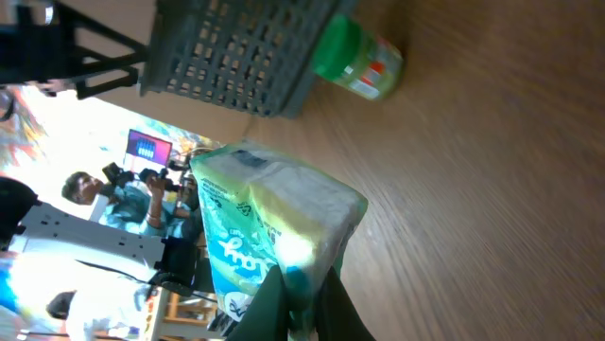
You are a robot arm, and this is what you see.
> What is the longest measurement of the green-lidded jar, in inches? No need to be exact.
4
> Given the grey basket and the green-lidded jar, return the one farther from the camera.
grey basket
